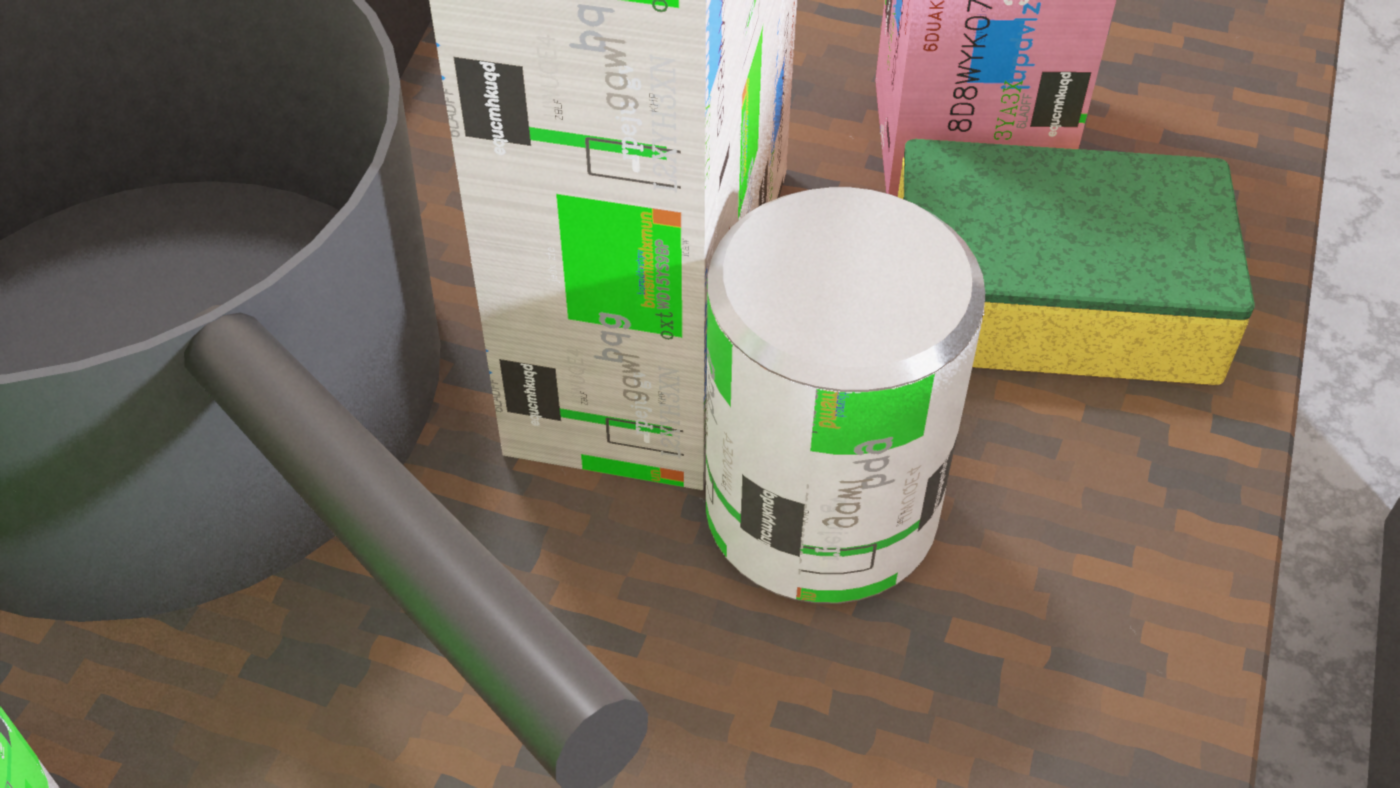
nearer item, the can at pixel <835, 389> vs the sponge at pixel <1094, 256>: The can.
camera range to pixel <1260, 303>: 21.6 in.
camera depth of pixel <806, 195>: 16.7 in.
